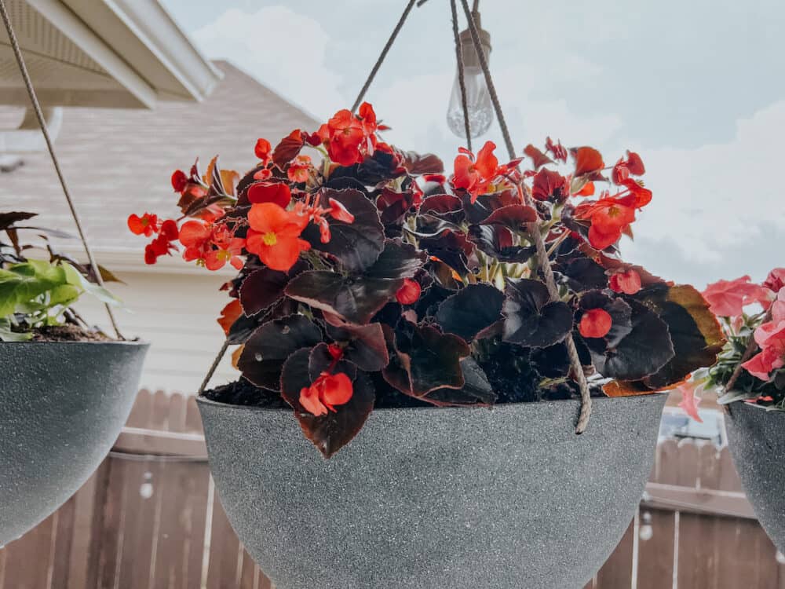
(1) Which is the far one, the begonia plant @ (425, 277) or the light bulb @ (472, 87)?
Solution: The more distant is the light bulb.
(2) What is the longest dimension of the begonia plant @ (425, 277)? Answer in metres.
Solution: My estimate is 0.327 metres.
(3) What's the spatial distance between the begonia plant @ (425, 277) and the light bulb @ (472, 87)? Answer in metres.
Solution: Roughly 0.530 metres.
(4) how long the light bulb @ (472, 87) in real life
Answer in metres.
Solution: Approximately 0.144 metres.
